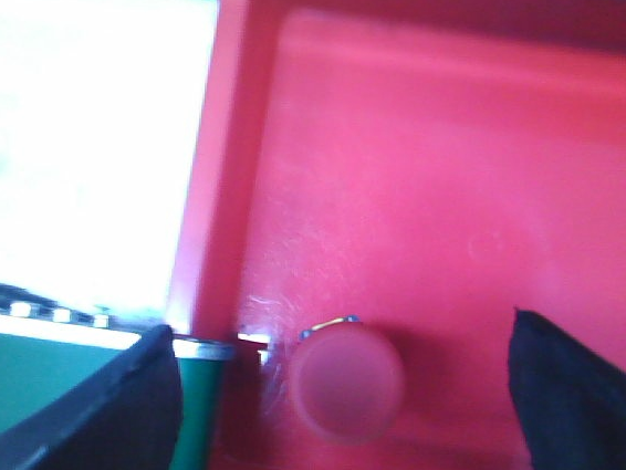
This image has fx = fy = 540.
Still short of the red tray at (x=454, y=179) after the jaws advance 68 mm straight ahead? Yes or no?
Yes.
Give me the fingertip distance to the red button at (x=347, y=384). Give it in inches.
2.5
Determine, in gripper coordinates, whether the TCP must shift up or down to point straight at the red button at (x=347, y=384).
down
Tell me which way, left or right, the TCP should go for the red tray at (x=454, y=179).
right
